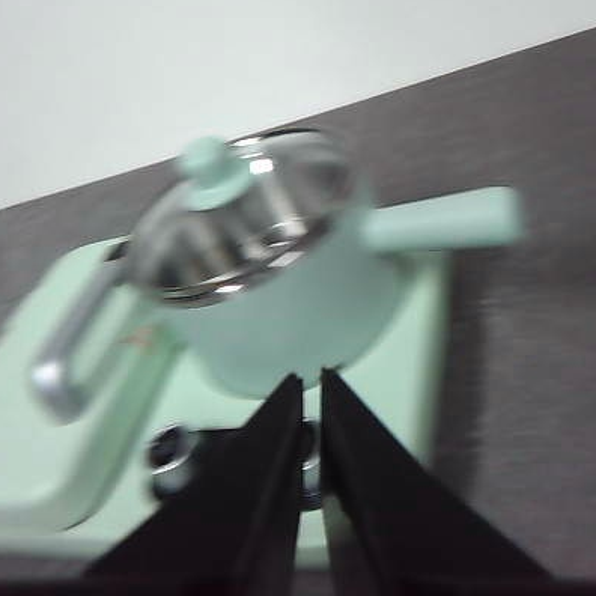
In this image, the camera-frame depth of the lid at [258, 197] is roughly 16 in.
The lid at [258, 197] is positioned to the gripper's left.
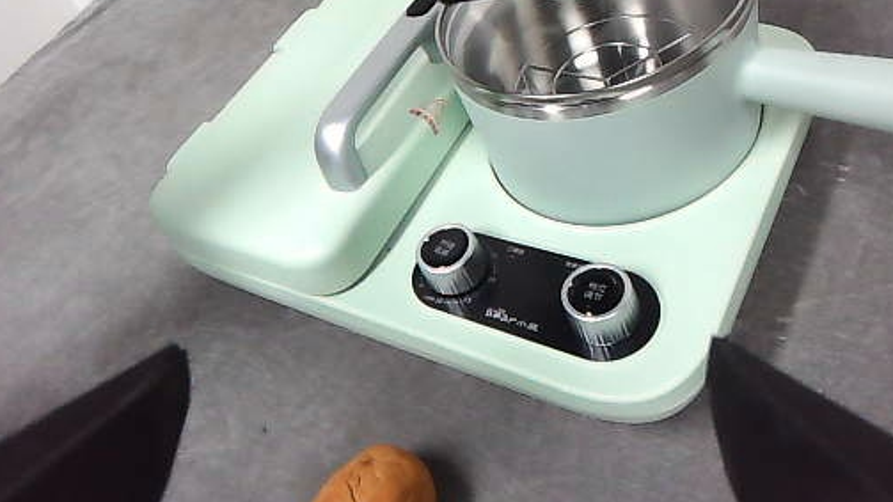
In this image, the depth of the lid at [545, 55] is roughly 17 in.
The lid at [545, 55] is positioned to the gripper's right.
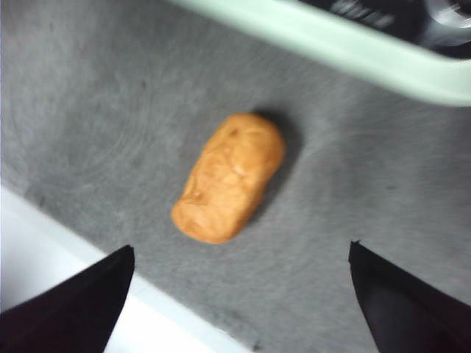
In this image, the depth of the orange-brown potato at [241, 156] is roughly 8 in.
